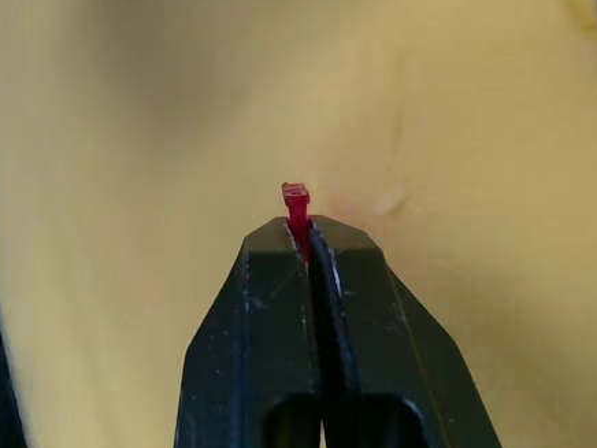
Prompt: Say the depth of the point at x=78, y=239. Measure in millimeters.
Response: ~177 mm.

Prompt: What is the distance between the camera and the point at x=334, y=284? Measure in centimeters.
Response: ~7.4 cm.

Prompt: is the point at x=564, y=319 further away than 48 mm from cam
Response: Yes.

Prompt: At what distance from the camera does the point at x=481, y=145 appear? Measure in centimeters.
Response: ~9.7 cm.

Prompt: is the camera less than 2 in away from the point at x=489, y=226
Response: No.

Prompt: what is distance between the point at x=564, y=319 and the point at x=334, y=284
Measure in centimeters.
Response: ~4.1 cm.

